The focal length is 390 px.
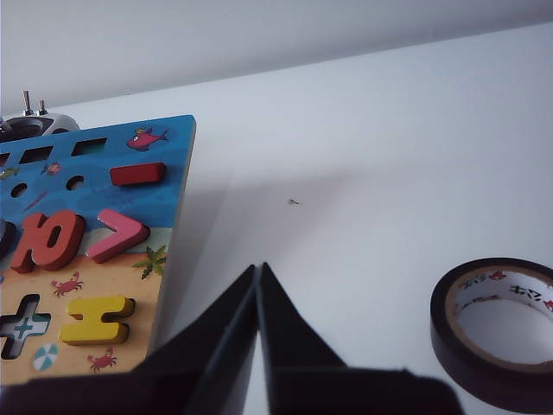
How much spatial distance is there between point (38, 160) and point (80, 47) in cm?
34.2

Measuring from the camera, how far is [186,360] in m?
0.084

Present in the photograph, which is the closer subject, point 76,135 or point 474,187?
point 474,187

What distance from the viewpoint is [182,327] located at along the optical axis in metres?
0.214

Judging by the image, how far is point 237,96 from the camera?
474 mm

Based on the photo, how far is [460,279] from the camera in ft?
0.582

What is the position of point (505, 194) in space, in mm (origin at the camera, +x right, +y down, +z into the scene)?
(135, -8, 239)

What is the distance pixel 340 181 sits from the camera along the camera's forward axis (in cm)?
28.9

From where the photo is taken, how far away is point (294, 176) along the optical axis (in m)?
0.307

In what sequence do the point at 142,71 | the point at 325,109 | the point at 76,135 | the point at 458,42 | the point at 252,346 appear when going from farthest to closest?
the point at 142,71 > the point at 458,42 > the point at 325,109 > the point at 76,135 > the point at 252,346

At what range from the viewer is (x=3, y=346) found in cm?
21.0

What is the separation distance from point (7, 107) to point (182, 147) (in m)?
0.545

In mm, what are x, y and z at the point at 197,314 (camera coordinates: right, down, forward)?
(-47, 59, 218)

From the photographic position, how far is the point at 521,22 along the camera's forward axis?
0.468 meters

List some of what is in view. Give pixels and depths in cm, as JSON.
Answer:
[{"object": "tape roll", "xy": [497, 332], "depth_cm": 17.4}]

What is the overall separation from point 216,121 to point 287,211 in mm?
198

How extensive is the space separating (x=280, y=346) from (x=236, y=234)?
0.182 meters

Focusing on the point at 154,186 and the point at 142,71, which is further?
the point at 142,71
